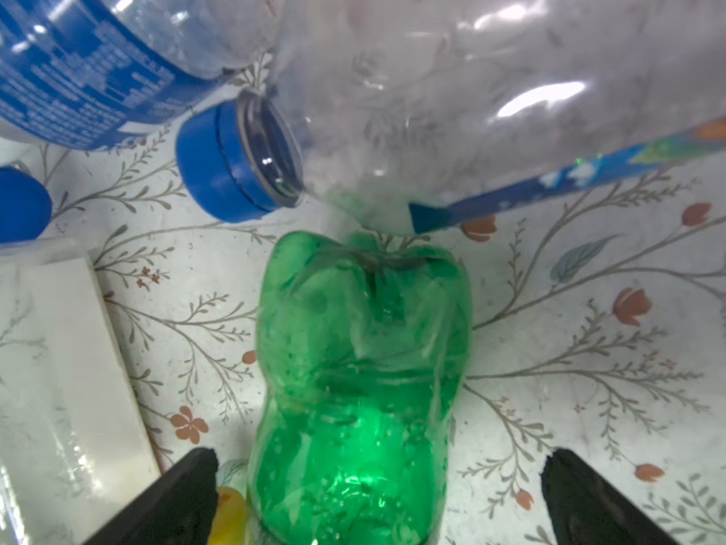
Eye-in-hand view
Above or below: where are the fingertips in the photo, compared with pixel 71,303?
below
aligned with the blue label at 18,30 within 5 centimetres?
no
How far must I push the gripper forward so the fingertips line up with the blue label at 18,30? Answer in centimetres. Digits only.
3.6
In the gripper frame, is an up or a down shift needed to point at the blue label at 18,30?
up
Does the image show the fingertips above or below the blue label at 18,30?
below
